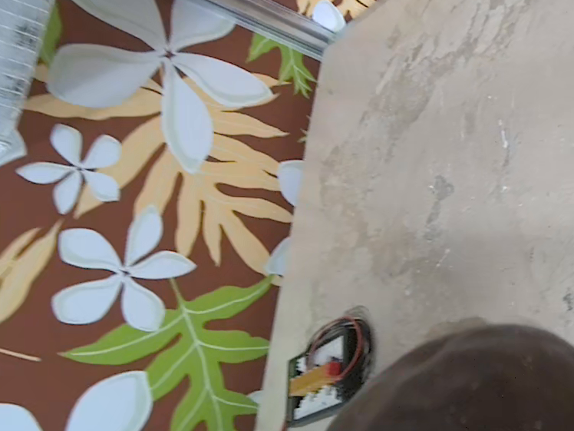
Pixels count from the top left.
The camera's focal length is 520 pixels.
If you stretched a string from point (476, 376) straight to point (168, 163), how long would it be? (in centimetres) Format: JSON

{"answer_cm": 71.7}

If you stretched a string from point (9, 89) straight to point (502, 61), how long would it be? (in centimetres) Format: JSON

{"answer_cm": 43.3}

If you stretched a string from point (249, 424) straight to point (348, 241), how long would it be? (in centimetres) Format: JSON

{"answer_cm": 32.5}

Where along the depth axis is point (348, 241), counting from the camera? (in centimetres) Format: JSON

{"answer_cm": 58.9}

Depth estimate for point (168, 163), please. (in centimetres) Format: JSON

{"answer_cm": 76.8}

